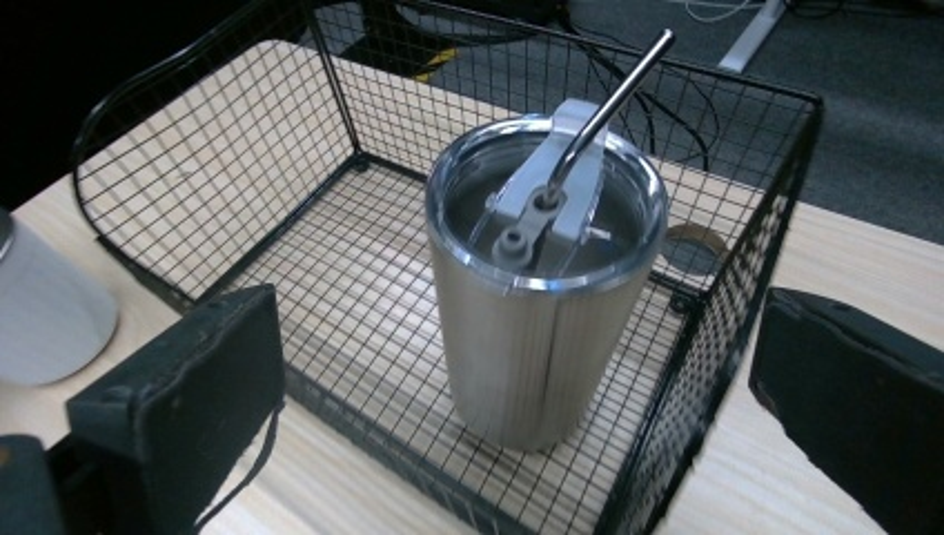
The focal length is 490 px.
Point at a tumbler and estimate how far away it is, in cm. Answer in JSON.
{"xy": [542, 290], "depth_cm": 15.3}
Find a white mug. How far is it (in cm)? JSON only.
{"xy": [43, 306], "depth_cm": 30.1}
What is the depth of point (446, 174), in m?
0.18
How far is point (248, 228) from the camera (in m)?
0.41
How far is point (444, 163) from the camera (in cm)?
18.3
